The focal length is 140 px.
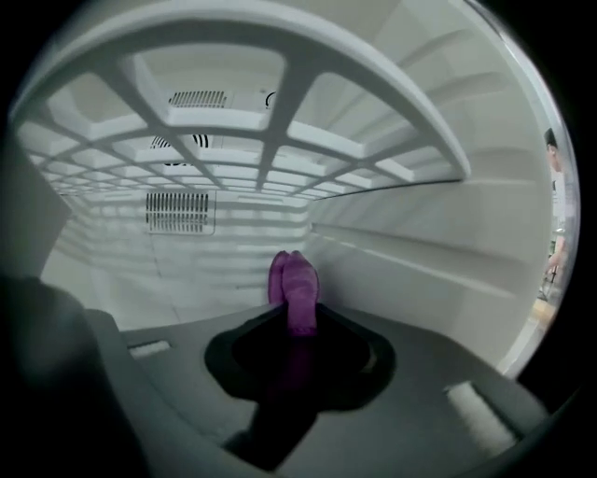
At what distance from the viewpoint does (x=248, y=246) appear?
167 millimetres

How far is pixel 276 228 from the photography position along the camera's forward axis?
0.175 meters

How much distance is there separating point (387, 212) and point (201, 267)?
0.195 meters

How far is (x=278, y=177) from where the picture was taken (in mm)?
86

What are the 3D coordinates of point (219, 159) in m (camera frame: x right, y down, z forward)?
(-0.036, -0.034, 0.052)

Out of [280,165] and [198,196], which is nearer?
[280,165]

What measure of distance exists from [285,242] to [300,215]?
4.0cm

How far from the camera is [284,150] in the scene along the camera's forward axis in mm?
138

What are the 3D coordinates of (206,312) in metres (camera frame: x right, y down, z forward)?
(-0.126, 0.100, 0.153)

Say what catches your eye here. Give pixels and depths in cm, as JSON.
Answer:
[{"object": "purple cloth", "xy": [296, 279], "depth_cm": 11.2}]

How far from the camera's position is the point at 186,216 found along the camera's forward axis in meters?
0.138

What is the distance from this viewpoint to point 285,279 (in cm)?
11.4

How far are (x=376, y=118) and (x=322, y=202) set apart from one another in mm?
91

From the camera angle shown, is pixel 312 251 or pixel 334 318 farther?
pixel 312 251

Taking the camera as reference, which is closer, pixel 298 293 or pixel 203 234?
pixel 298 293

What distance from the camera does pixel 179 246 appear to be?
0.139 metres

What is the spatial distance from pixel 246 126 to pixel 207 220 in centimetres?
15.2

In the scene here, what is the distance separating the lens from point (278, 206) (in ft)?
0.564
